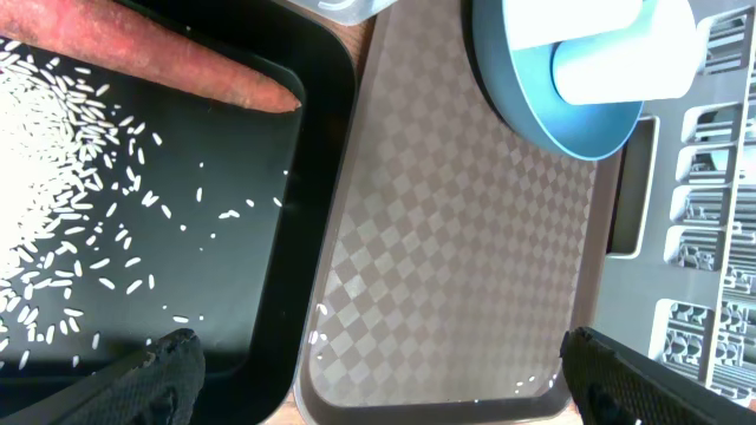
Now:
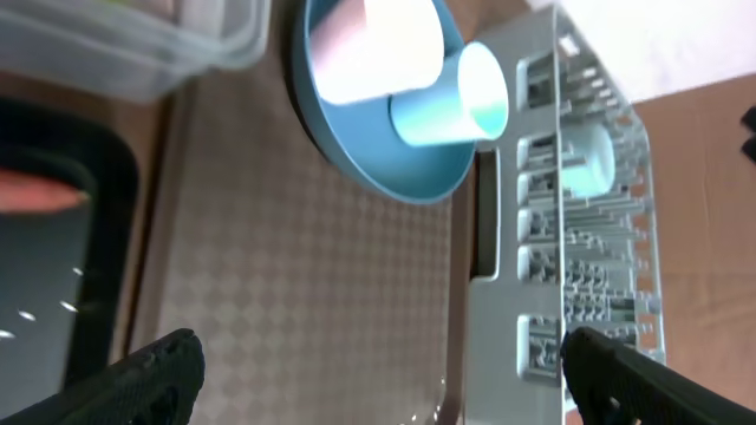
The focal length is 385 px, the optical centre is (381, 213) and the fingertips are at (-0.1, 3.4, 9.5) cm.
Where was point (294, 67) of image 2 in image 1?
[475, 6]
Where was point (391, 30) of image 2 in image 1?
out of view
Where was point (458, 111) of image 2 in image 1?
[645, 62]
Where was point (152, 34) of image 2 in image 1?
out of view
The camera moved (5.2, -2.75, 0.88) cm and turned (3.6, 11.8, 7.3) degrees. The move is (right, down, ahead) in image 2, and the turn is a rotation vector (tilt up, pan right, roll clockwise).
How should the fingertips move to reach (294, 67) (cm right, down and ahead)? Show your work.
Same point in image 1: (475, 6)
Lens distortion: small
Corrected for the turn = (475, 6) rotated by (-3.6, -11.8, -7.3) degrees = (369, 35)
Parallax in x = 369 - 294 = 75 px
Pixels from centre = 369 - 381 = -12 px
Depth = (focal length · move right - pixels from centre · move ahead) / parallax = (385 · 5.2 - (-12) · 0.88) / 75 = (2002 - (-10.56)) / 75 = 2012.56 / 75 = 26.8 cm
Right of the camera = (x - centre x) · depth / focal length = (294 - 381) · 26.8 / 385 = -6.1 cm
Down from the camera = (y - centre y) · depth / focal length = (67 - 213) · 26.8 / 385 = -10.2 cm
Offset = (right, down, depth) - fingertips = (-6.1, -10.2, 26.8) - (-0.1, 3.4, 9.5) = (-6.0, -13.6, 17.3) cm
If I closed now, would that point be between the fingertips? no
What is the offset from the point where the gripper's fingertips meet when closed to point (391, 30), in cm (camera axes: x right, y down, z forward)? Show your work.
Same point in image 1: out of view, so can't triangulate
Estimated depth ≈ 23.4 cm
Right of the camera = (x - centre x) · depth / focal length = (391 - 381) · 23.4 / 385 = 0.6 cm
Down from the camera = (y - centre y) · depth / focal length = (30 - 213) · 23.4 / 385 = -11.1 cm
Offset = (right, down, depth) - fingertips = (0.6, -11.1, 23.4) - (-0.1, 3.4, 9.5) = (0.7, -14.5, 13.9) cm
If I closed now, would that point be between the fingertips? no
